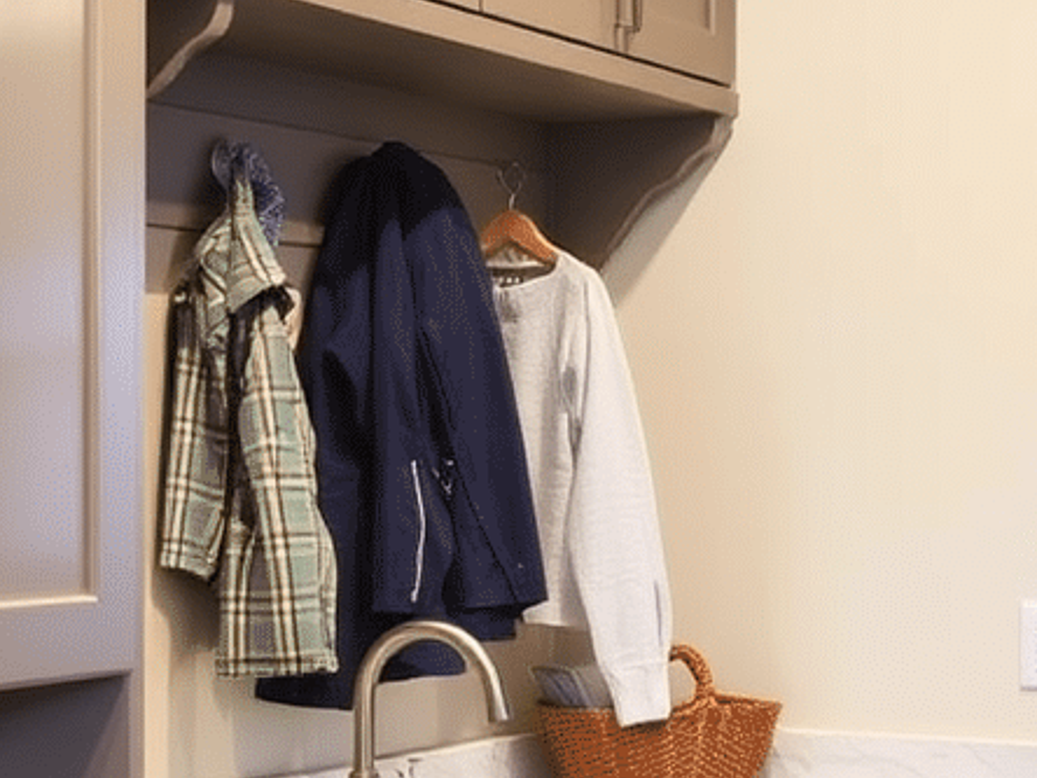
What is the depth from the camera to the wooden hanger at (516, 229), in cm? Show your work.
Edge pixels: (494, 170), (546, 274)
True span across the view ≈ 15.4 cm
Span in the image = sqrt((546 - 494)^2 + (274 - 170)^2) = 116 px
Focal length ≈ 2790 px
Distance = focal length * true span / span in the image = 2790 * 15.4 / 116 = 370.4 cm
